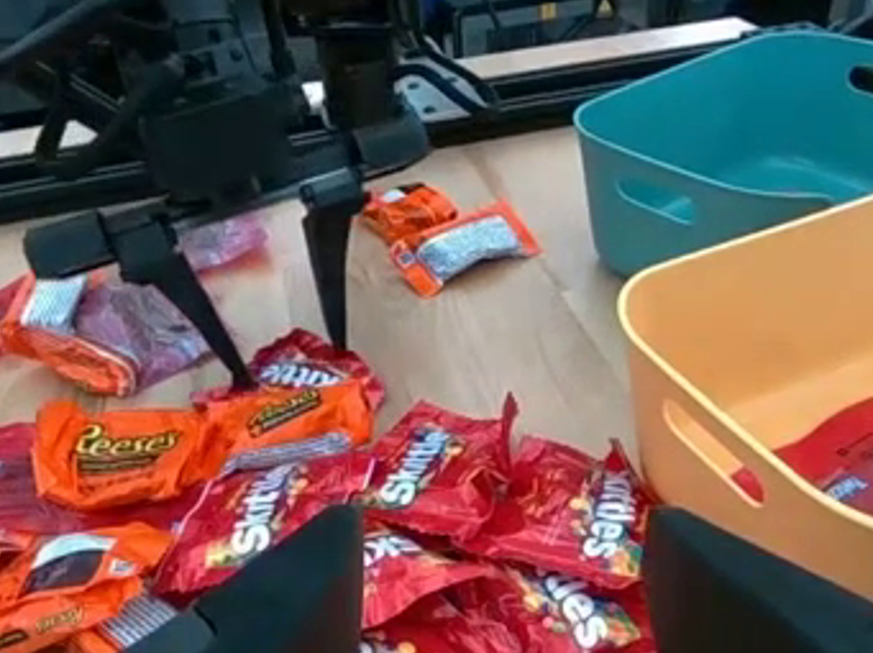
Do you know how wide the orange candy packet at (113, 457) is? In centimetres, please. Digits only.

6.1

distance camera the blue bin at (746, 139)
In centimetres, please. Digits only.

52.1

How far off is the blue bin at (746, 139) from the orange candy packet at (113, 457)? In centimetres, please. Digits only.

41.8

